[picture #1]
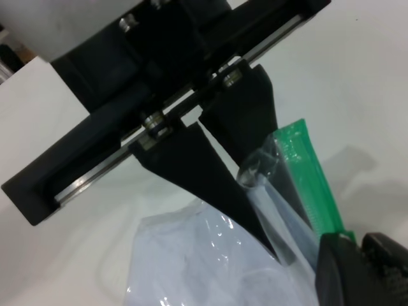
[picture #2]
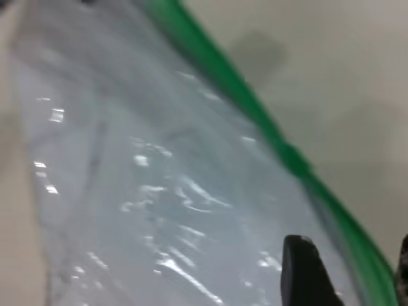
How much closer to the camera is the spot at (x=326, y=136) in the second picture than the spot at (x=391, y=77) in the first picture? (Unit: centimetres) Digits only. 6.0
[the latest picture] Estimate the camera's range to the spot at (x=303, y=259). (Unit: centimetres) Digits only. 10.6
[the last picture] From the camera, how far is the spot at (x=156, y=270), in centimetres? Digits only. 24.1
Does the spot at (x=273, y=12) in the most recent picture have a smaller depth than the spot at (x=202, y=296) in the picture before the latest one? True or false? False.
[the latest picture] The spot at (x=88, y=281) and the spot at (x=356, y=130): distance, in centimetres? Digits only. 19.3
